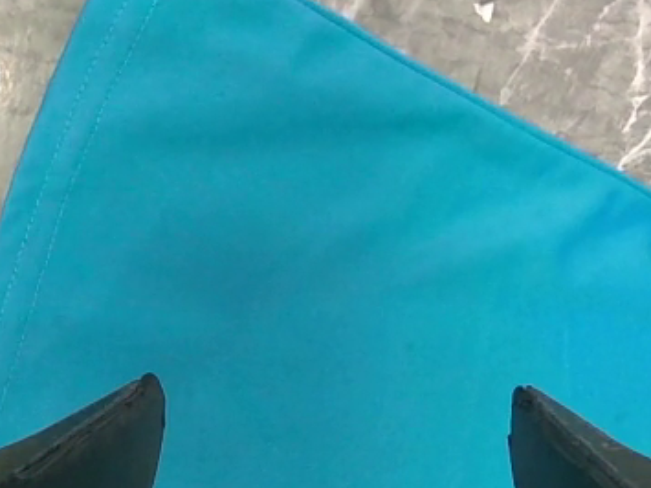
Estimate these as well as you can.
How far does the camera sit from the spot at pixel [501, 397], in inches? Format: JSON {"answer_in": 12.9}
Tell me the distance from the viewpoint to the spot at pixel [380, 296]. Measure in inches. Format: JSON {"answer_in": 11.7}
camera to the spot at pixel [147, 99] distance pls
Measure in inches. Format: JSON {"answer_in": 9.9}
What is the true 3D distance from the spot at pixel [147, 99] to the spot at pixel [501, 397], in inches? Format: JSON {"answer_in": 7.9}
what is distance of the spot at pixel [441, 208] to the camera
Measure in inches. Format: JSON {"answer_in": 11.9}
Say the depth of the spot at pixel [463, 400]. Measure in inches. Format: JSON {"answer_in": 12.6}
